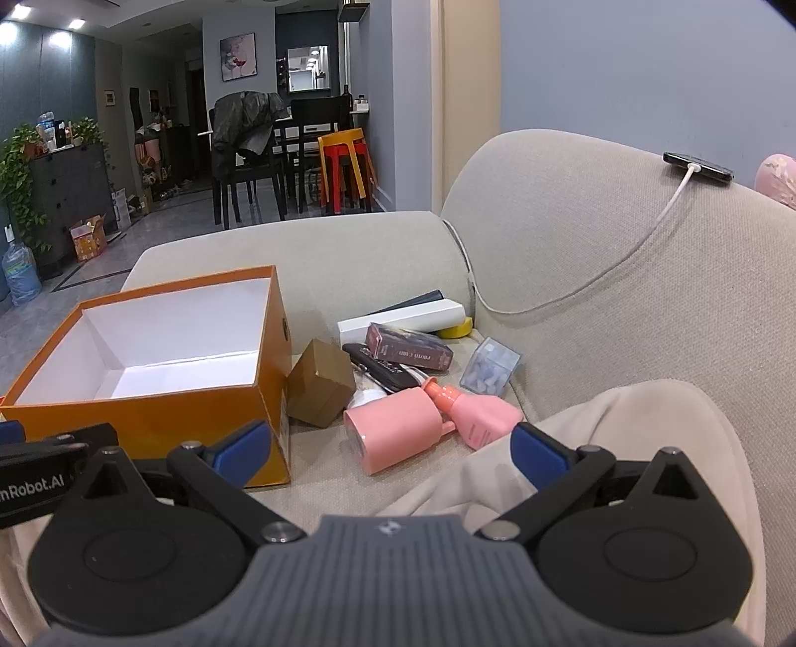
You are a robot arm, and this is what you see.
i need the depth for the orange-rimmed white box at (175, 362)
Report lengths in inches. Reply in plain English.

The distance between the lens and the orange-rimmed white box at (175, 362) is 16.0 inches.

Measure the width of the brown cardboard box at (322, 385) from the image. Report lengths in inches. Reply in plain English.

The true width of the brown cardboard box at (322, 385) is 2.3 inches.

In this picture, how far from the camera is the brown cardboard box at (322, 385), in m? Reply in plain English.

The z-distance from the camera to the brown cardboard box at (322, 385) is 0.309 metres.

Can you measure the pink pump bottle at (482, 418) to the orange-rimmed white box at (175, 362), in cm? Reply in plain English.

Taking depth into account, the pink pump bottle at (482, 418) and the orange-rimmed white box at (175, 362) are 36.5 centimetres apart.

